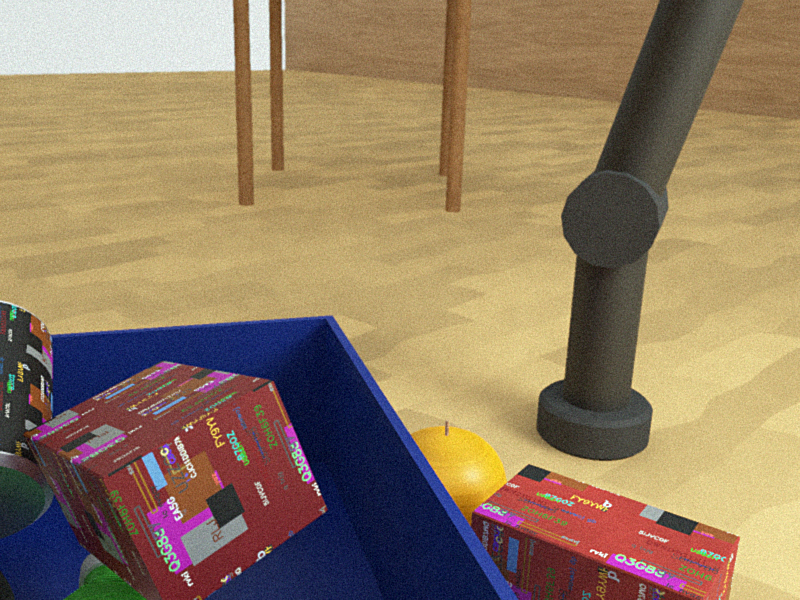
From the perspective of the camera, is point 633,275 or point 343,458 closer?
point 343,458

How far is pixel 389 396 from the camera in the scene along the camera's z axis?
769 mm

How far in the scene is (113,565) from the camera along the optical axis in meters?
0.37

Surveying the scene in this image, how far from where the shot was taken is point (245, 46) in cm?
144.7

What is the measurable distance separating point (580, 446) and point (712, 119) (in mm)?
2982

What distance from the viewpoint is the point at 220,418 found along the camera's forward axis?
0.33 m

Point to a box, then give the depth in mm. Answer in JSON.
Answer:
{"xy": [179, 477], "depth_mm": 319}

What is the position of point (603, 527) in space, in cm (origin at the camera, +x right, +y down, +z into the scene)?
(10.4, 11.6, 42.9)

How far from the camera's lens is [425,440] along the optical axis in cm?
53.3

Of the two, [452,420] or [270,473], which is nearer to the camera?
[270,473]

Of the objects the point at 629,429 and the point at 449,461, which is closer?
the point at 449,461

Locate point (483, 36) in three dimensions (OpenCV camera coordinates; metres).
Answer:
(0.445, -1.404, 4.471)

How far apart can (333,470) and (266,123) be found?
7.452 ft

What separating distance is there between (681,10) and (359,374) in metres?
0.33

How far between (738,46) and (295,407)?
3.46 meters

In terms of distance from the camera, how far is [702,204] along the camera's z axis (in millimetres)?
1670

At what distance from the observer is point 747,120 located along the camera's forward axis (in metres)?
3.31

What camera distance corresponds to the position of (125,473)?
30.7 centimetres
